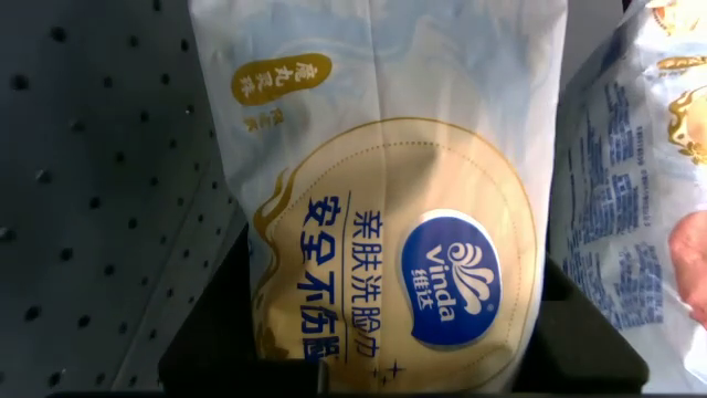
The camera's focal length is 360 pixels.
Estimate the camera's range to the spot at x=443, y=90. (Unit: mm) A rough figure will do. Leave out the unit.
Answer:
69
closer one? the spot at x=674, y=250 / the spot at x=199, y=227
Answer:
spot at x=674, y=250
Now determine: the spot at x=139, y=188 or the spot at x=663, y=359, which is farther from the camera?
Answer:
spot at x=139, y=188
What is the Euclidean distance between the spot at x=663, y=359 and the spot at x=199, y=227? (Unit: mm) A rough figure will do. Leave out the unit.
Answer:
230
